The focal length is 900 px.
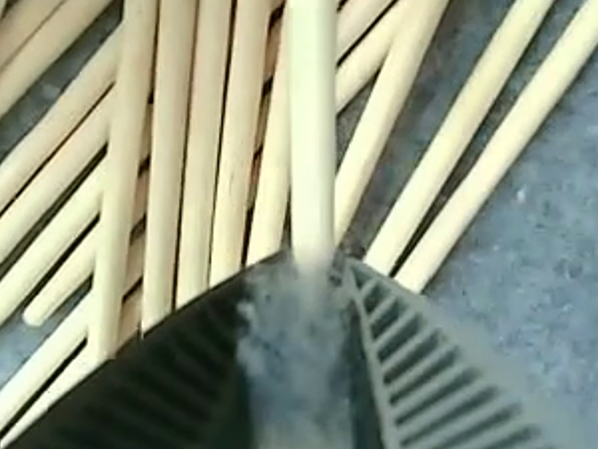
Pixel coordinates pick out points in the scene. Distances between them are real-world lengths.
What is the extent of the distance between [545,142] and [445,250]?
0.03 m

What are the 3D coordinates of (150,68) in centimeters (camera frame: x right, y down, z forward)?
(-2.6, -2.7, 15.6)

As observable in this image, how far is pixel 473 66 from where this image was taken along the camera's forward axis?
15.1 centimetres

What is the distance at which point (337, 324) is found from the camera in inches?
4.95

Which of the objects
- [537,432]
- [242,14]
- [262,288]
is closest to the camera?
[537,432]

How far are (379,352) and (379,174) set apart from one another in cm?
5.6

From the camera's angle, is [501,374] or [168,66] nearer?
[501,374]

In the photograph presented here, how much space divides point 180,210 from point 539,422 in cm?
9.1

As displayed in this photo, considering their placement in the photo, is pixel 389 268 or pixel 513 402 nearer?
pixel 513 402

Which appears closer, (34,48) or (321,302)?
(321,302)

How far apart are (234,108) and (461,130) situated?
0.04 meters

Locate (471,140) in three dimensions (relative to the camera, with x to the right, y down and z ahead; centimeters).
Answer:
(3.1, -1.5, 15.8)

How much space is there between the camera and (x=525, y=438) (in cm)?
9.5

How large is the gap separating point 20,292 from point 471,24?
0.10m

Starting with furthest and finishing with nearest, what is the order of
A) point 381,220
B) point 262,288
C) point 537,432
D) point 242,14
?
point 381,220 → point 242,14 → point 262,288 → point 537,432

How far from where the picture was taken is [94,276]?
179 mm

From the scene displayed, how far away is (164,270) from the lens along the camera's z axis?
6.93 inches

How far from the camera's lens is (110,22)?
0.507 ft

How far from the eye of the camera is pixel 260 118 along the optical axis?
160 mm

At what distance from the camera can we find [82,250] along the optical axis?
177mm

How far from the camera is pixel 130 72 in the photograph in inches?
6.09

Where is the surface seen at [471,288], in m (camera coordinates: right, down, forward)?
(0.033, 0.012, 0.173)

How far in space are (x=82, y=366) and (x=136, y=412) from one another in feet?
0.31
